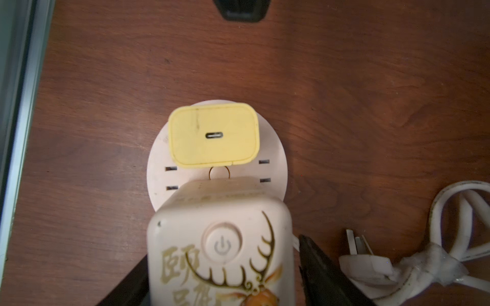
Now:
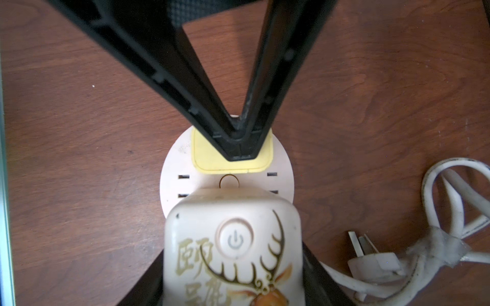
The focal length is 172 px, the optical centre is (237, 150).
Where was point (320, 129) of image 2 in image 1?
[357, 115]
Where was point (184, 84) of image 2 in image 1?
moved
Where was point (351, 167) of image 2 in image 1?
[373, 164]
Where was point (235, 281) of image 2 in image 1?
moved
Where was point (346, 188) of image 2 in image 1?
[360, 182]
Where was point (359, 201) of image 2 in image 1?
[368, 200]
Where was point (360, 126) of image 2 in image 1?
[398, 129]
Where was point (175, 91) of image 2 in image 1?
moved
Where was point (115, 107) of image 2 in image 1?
[169, 12]
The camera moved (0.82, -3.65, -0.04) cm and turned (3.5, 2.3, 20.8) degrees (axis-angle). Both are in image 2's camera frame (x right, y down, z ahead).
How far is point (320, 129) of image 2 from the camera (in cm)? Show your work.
In image 1: (357, 115)
Lens distortion: small
Corrected for the turn = (357, 115) rotated by (-3.5, -2.3, -20.8) degrees = (328, 89)
Shift in y = 89 − 129 = -40 px
Pixels from centre = 89 − 150 = -61 px
Depth = (focal length × move down − pixels from centre × move ahead) / shift = (172 × (-3.65) − (-61) × (-0.04)) / (-40) = (-627.8 − 2.44) / (-40) = -630.24 / (-40) = 15.8 cm
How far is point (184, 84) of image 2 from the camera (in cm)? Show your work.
In image 1: it moved, so can't triangulate
Estimated depth ≈ 5.7 cm
